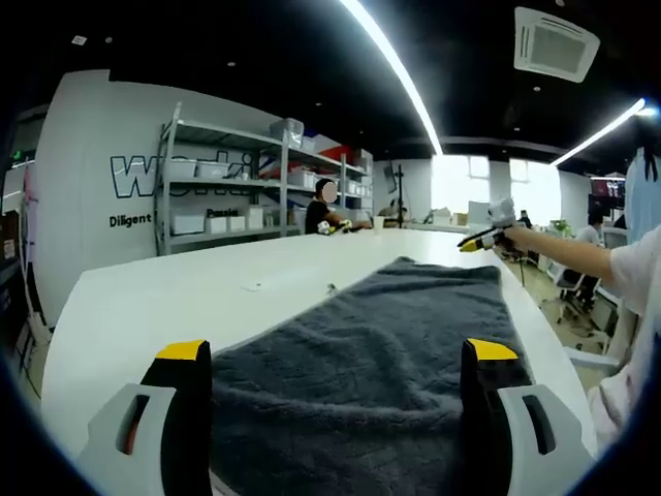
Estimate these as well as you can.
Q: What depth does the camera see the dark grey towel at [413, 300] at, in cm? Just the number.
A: 36.8
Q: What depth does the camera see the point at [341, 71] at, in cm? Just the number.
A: 221.2
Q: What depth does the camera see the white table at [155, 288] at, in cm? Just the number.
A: 38.0
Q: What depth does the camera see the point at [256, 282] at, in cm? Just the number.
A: 48.4
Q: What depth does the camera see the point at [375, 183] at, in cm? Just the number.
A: 607.7
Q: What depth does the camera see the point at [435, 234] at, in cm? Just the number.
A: 165.2
